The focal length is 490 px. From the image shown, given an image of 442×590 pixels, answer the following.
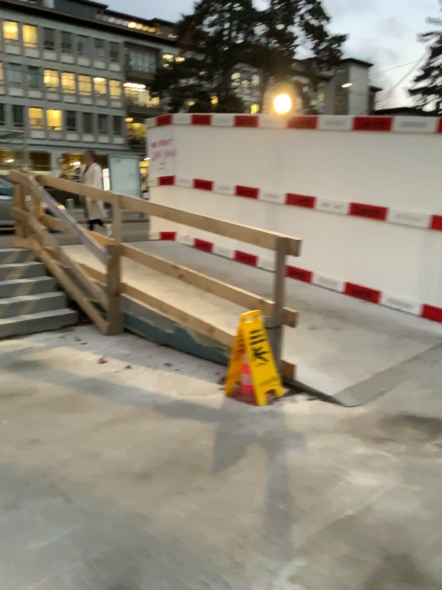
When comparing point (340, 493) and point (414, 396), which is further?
point (414, 396)

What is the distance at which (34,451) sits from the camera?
9.16 feet

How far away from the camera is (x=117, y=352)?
15.5ft

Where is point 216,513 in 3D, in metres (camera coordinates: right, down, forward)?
(-0.02, 1.02, 2.21)

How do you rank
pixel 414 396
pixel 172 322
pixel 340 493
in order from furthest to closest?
pixel 172 322
pixel 414 396
pixel 340 493

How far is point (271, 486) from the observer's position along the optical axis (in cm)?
242

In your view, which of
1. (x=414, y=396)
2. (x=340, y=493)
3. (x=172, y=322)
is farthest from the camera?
(x=172, y=322)

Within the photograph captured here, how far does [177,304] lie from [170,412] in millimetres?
1665

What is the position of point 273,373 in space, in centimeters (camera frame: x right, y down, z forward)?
(38, 60, 347)

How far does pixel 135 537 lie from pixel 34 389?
205cm

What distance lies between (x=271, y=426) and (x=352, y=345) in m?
1.59

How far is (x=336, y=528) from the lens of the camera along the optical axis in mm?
2123

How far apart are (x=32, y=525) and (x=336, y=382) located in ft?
7.48

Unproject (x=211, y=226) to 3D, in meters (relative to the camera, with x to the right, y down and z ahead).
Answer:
(-0.07, -0.53, 4.12)

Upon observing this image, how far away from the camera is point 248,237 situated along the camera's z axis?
3.78 meters

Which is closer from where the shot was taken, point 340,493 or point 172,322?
point 340,493

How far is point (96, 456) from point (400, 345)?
290cm

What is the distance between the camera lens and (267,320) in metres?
3.59

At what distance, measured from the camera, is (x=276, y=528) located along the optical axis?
83.5 inches

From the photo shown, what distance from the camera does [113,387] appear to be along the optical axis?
380cm

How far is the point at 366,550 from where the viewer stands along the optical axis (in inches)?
78.4

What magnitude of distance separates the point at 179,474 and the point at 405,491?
112cm
